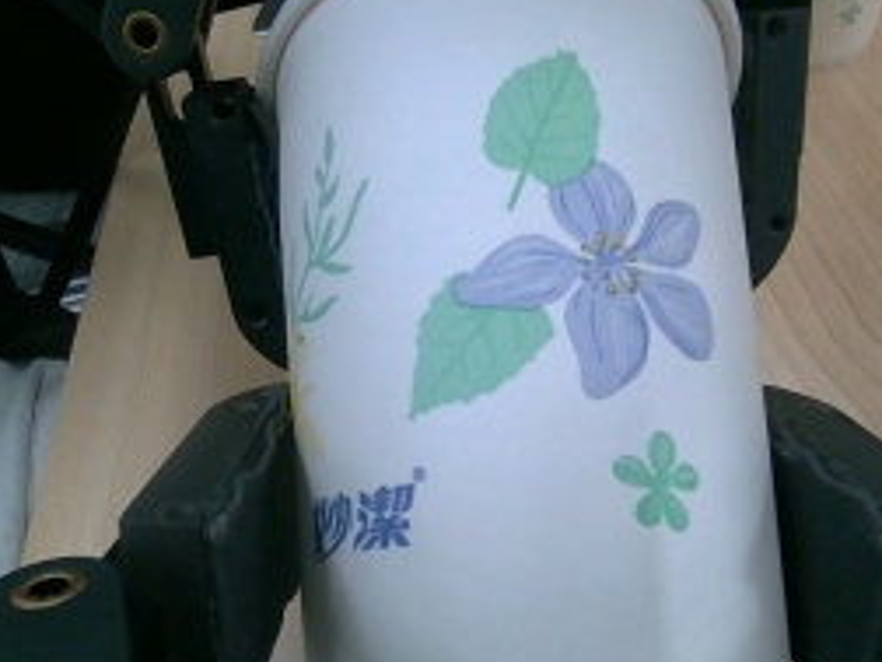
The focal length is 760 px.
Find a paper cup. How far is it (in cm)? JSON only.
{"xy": [544, 611], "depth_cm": 6.7}
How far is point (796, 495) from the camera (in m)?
0.08
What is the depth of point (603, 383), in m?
0.07
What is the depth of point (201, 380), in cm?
25.5
